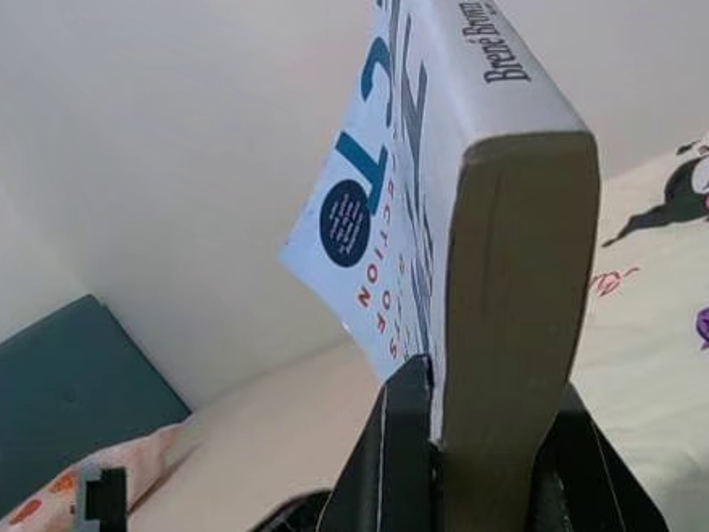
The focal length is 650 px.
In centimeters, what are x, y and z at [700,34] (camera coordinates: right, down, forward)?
(43.9, -29.5, 80.0)

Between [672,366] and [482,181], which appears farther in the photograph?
[672,366]

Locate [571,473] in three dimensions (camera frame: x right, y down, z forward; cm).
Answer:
(2.3, 2.2, 6.8)

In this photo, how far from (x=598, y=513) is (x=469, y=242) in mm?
31

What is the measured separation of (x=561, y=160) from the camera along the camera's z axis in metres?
0.059

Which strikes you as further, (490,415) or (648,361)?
(648,361)

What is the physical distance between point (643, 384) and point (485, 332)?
392mm

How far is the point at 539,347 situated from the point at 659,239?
62.0 cm

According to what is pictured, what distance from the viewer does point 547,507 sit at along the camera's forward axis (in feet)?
0.230

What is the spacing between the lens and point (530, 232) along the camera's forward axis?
61 mm

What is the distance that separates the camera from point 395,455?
71mm

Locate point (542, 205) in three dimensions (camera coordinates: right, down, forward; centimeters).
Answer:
(1.8, -0.6, 6.1)

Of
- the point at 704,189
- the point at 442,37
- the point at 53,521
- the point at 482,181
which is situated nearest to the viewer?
the point at 482,181

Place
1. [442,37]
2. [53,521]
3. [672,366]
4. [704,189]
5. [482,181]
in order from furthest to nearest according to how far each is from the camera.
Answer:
[53,521] → [704,189] → [672,366] → [442,37] → [482,181]

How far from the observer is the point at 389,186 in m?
0.202

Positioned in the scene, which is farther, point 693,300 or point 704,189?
point 704,189

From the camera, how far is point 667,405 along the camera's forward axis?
0.369 m

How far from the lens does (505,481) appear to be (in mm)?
74

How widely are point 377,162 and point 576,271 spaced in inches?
5.80

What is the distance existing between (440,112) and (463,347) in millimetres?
28

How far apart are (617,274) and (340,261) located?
454 millimetres

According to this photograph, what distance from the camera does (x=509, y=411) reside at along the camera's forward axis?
7.0 cm

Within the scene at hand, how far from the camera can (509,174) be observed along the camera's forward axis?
6.0cm
